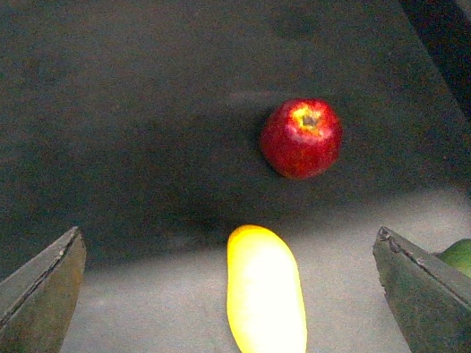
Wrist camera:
Moving your eyes downward from the top of the picture, which do you hit first: the red apple or the mango?

The red apple

Reading the image line by line, starting at the top like a page of text, which of the mango or the red apple comes later?

The mango

